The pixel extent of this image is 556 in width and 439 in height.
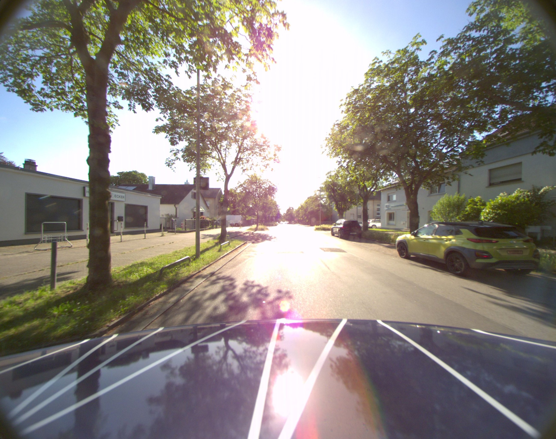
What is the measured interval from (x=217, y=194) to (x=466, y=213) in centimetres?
4719

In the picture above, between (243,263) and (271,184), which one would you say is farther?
(271,184)

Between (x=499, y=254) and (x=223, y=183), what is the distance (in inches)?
551

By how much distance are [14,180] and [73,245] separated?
3.57 meters

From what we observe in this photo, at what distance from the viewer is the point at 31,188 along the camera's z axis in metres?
9.28

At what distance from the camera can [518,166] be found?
13582 mm

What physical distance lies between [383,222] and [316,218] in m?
25.7

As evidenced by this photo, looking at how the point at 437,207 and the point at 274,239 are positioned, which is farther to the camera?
the point at 437,207

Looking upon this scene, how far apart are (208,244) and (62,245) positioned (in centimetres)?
700

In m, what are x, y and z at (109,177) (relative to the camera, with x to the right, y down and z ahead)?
(-52.77, -13.62, 60.72)

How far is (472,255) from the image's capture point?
5.25 meters

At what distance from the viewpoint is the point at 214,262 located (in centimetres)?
713

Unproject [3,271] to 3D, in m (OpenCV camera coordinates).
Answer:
(-7.72, 1.39, 5.47)

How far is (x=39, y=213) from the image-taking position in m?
9.68

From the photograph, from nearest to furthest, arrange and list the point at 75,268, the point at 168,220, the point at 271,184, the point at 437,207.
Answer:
the point at 75,268 → the point at 437,207 → the point at 168,220 → the point at 271,184

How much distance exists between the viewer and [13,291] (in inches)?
162

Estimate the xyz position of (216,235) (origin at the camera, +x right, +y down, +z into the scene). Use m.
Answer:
(-5.80, 1.28, 18.09)

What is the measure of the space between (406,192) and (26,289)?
14.9m

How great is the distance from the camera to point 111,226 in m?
13.7

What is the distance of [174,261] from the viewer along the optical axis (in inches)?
284

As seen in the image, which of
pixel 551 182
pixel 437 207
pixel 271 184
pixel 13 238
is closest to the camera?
pixel 13 238

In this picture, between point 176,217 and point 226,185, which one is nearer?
point 226,185

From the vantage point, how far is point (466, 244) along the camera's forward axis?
5.49m
